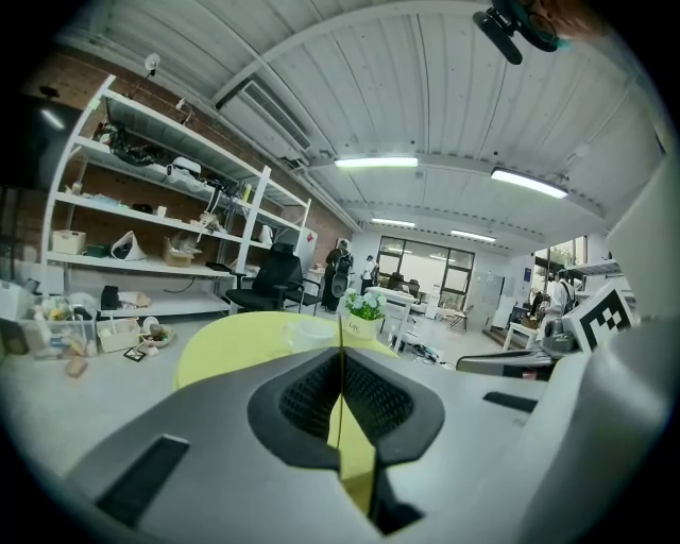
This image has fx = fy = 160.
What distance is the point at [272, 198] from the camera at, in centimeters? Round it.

approximately 269 centimeters

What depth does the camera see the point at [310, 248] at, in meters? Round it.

approximately 3.24 meters

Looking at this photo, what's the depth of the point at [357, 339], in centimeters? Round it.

approximately 58 centimeters

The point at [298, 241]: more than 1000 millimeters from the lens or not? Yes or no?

yes

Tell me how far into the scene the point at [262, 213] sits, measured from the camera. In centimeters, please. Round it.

approximately 202 centimeters

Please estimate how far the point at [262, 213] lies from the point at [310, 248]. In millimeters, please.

approximately 1344 millimeters

